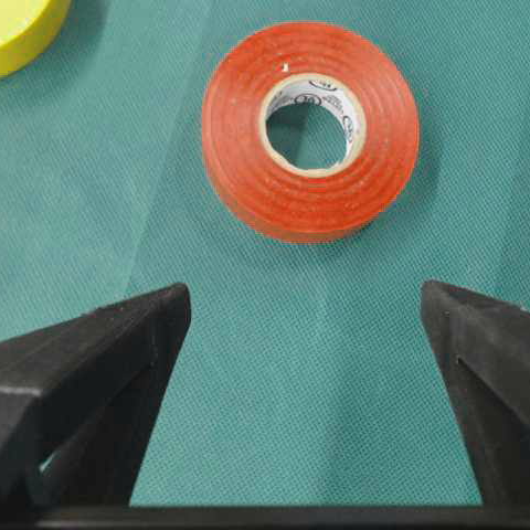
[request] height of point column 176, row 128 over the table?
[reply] 0.000 metres
